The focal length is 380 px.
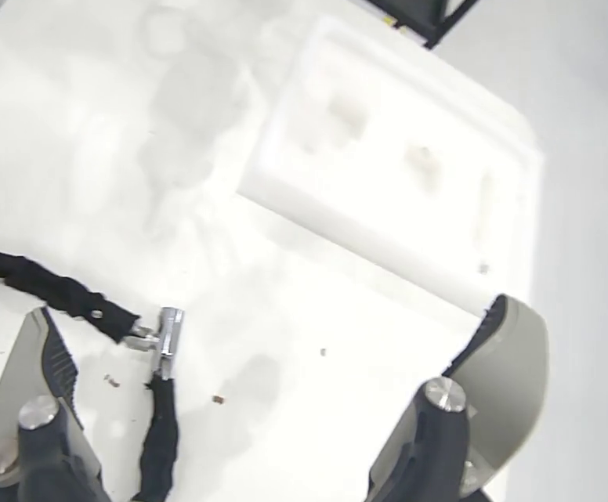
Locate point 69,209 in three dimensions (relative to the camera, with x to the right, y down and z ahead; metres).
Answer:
(-0.183, -0.033, 0.273)

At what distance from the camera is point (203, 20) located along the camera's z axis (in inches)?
15.06

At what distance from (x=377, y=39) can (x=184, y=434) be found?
47.6 cm

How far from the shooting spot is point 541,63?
189.7cm

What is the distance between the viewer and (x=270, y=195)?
0.33 m

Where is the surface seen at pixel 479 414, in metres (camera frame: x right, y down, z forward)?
(0.041, 0.038, 0.089)

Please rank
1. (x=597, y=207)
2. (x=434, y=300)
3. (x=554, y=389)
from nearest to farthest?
1. (x=434, y=300)
2. (x=554, y=389)
3. (x=597, y=207)

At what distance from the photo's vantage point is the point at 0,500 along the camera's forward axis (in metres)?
0.07

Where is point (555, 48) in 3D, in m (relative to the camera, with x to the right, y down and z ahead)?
(1.219, -0.988, 2.008)

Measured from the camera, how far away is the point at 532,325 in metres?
0.09

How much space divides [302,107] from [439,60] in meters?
0.26

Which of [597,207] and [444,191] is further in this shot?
[597,207]

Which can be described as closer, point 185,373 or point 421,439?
point 421,439

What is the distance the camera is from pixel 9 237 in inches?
9.78

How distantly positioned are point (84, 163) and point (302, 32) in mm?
284

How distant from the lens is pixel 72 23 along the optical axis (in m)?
0.32

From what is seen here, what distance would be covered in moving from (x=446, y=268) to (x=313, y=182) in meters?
0.14

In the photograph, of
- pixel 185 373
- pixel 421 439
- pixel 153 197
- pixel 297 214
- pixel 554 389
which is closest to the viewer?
pixel 421 439

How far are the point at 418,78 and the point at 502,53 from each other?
1.67m

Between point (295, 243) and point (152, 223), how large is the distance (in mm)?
127

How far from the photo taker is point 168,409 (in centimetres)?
24.1

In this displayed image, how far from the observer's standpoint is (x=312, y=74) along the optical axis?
0.37m

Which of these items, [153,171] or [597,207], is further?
[597,207]
